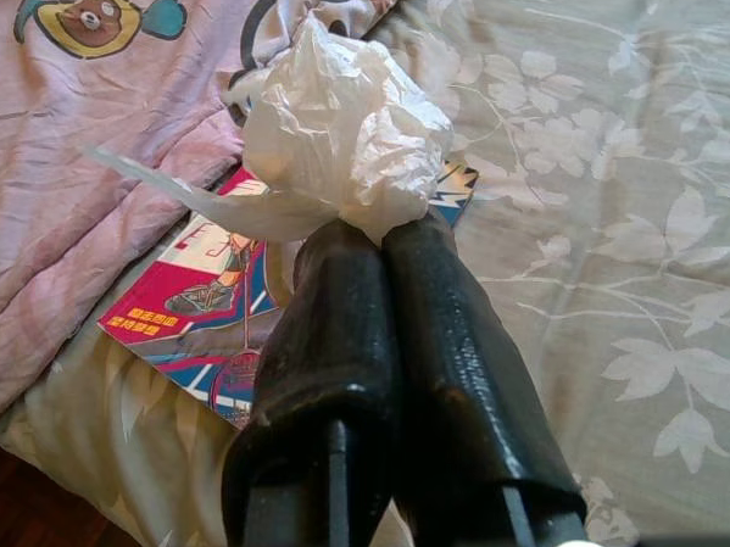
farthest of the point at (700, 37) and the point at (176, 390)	point at (700, 37)
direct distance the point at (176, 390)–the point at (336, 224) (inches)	9.3
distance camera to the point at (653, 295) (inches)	10.8
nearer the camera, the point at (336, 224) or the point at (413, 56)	point at (336, 224)
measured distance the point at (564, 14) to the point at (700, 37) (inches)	4.0
